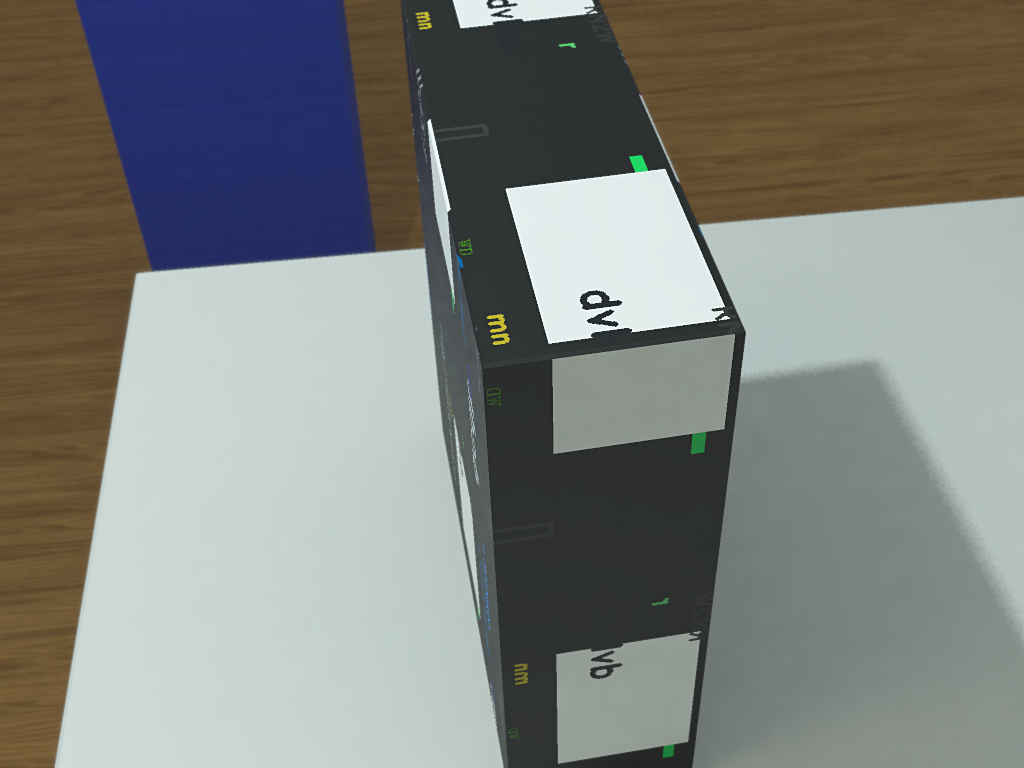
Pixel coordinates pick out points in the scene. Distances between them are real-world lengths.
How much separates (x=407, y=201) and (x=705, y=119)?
54.1 centimetres

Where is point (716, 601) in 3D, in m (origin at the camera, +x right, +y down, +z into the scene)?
(0.072, 0.077, 0.470)

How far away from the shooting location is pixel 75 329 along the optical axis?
1.926 metres

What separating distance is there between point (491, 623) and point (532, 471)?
8.7cm

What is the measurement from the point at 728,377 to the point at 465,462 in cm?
12.1

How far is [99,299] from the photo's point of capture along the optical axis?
1.973 meters

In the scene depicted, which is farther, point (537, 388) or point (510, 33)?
point (510, 33)

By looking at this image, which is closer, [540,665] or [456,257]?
[456,257]

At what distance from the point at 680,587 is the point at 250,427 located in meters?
0.244

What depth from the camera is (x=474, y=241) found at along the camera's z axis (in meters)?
0.314

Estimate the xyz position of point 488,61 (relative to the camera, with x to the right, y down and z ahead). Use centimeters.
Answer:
(-0.7, -9.0, 37.2)

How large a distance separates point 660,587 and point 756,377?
0.715ft

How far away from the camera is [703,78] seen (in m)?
2.358

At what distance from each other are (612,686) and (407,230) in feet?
5.685

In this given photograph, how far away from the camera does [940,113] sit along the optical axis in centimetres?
225.5

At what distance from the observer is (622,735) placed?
39.7cm

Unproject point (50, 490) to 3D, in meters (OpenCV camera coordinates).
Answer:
(-0.592, 0.137, 1.702)

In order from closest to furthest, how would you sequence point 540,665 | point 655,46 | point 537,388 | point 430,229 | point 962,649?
point 537,388 < point 540,665 < point 430,229 < point 962,649 < point 655,46

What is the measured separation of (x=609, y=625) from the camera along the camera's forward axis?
1.171 feet

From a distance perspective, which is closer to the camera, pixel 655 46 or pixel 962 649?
pixel 962 649

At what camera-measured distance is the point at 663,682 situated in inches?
15.00

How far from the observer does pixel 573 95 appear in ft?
1.175

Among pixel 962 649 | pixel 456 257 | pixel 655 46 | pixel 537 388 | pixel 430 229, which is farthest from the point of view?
pixel 655 46
